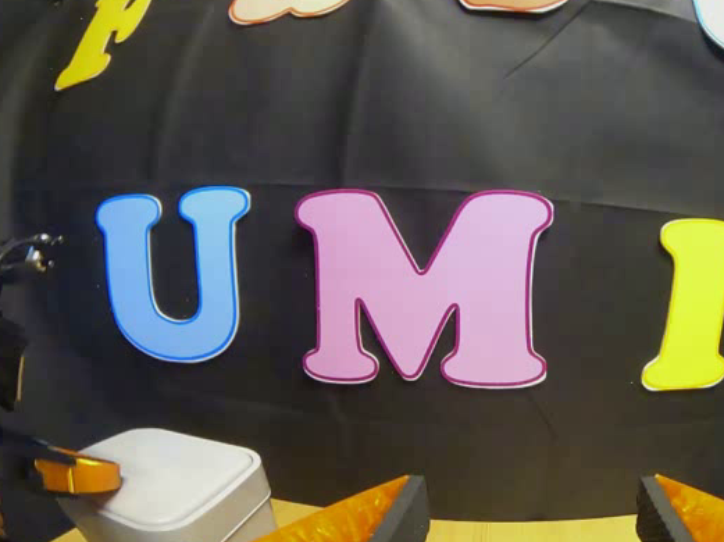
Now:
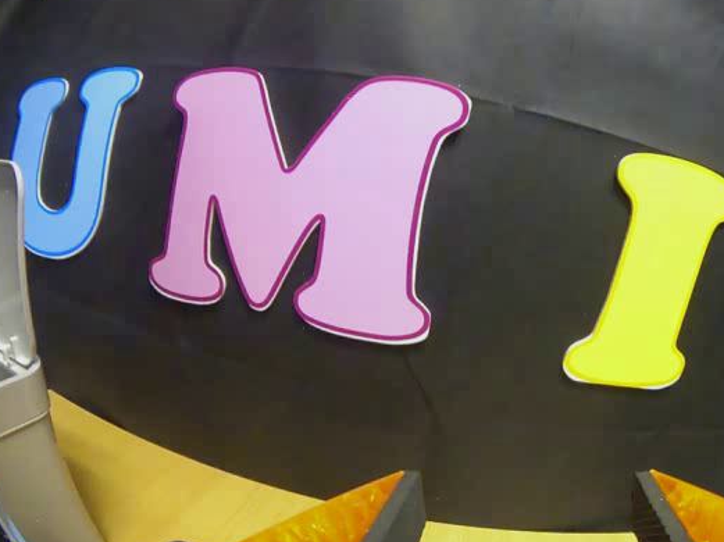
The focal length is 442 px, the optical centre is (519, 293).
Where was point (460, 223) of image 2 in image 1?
[558, 293]
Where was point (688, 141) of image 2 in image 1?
[706, 201]
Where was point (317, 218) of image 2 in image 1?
[452, 306]
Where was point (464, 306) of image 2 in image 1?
[565, 351]
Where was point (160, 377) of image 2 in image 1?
[314, 444]
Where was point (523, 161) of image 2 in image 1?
[594, 242]
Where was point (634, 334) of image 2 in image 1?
[689, 349]
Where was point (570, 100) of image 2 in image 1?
[618, 189]
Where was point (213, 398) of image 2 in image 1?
[368, 452]
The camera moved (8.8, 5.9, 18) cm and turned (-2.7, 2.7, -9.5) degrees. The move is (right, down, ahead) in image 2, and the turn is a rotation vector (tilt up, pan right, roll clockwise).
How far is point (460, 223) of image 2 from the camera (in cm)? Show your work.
Match in image 1: (558, 293)
Lens distortion: too large to triangulate
Depth by eye ~ 44.5 cm
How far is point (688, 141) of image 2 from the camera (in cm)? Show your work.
Match in image 1: (706, 201)
Lens distortion: too large to triangulate
Depth by eye ~ 46.0 cm
